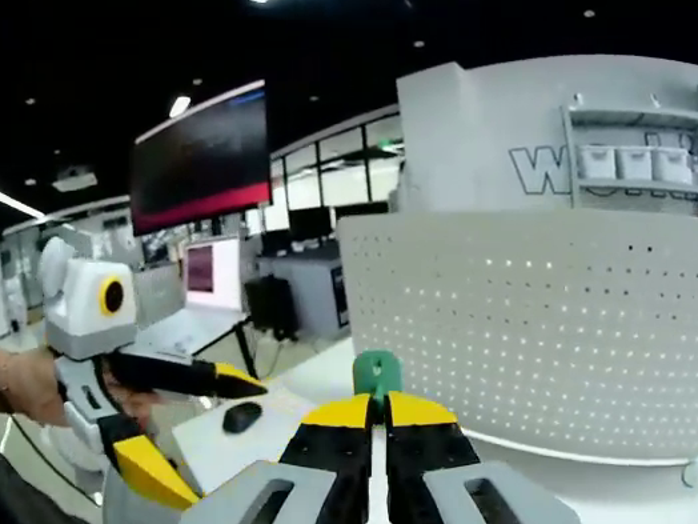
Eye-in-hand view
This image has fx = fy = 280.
(1) How far does the point at (405, 424) lie from the point of view of this shot? I need it in m.
Solution: Roughly 0.08 m.
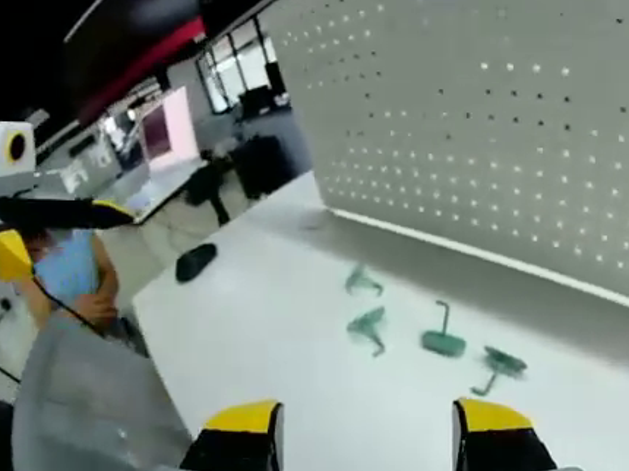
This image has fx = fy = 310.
(2) How far does the point at (559, 245) lie from the point of view of this shot? I need it in m.
Solution: Roughly 0.25 m.
